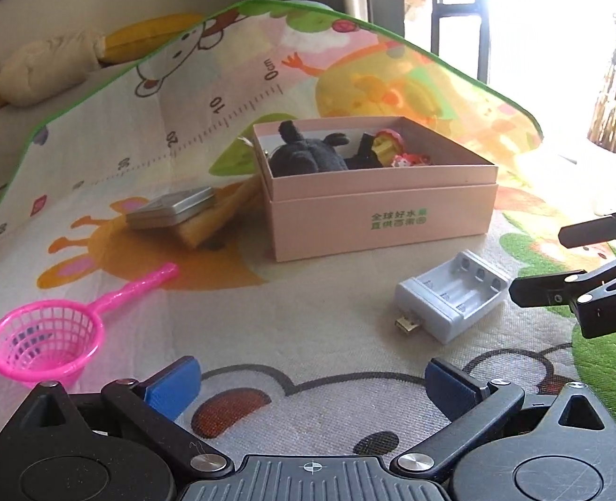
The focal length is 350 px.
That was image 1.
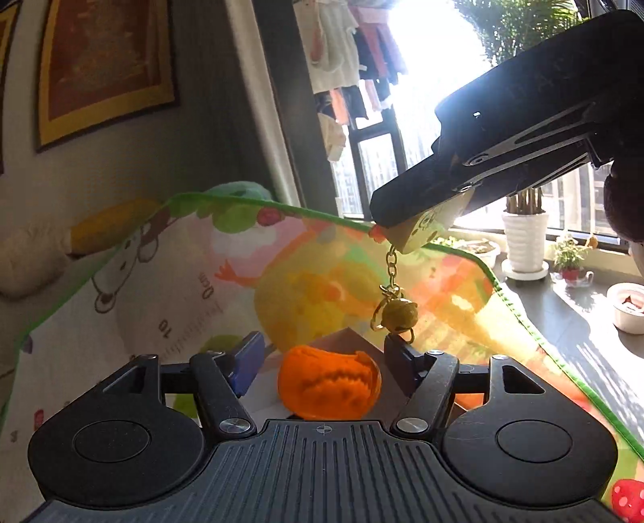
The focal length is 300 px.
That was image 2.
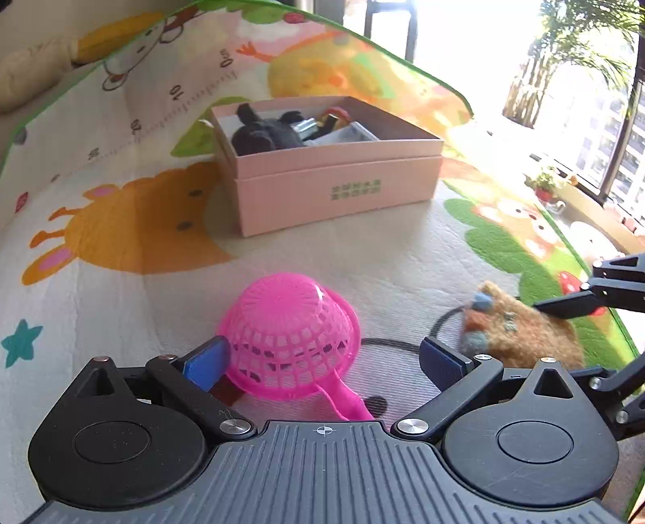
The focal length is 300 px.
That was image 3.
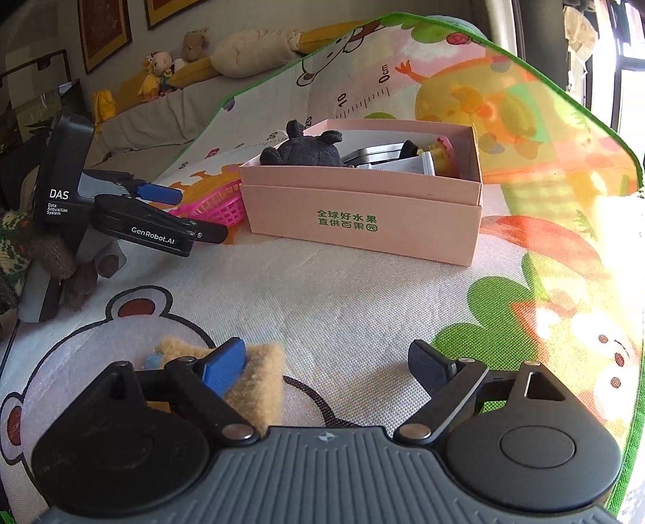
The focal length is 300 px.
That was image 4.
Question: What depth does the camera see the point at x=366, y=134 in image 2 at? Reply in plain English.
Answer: Roughly 115.0 inches.

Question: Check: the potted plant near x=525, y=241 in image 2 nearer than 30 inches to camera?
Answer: nope

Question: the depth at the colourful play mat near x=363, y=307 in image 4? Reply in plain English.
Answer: That's 7.6 inches.

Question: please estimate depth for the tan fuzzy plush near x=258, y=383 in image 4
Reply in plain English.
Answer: Roughly 5.1 inches.

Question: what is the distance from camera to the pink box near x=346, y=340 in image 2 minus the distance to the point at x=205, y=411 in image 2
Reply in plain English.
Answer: 11.1 inches.

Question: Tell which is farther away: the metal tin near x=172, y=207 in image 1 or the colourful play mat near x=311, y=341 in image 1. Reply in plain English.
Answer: The metal tin, it's more distant.

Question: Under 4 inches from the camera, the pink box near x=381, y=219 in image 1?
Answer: nope

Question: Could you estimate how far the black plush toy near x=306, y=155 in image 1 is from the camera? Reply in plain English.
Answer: I'd estimate 10.2 inches.

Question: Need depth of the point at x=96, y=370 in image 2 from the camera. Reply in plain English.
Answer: The camera is 17.0 inches from the point at x=96, y=370 in image 2.

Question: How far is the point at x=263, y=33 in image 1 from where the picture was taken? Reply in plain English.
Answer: Depth: 21.4 inches.

